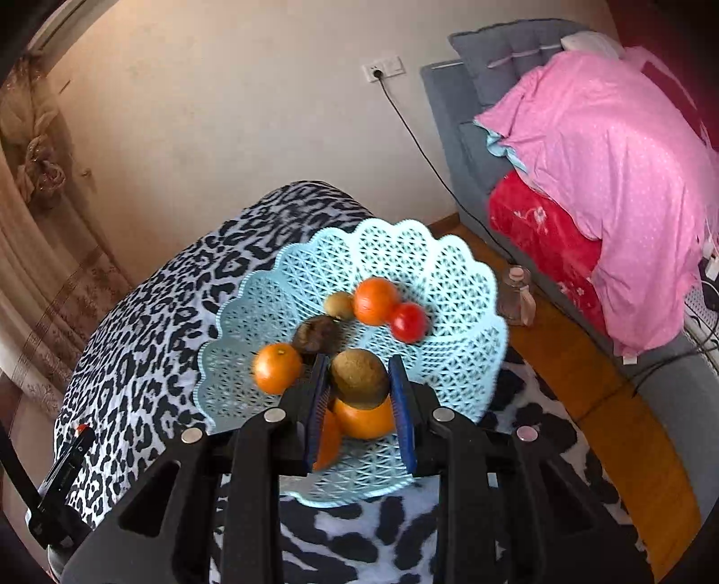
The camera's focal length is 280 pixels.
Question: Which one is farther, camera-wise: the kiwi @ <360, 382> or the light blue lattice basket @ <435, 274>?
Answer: The light blue lattice basket

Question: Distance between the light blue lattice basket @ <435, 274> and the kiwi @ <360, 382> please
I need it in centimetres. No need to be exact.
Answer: 13 centimetres

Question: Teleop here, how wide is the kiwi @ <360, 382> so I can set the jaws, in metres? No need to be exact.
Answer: 0.02 metres

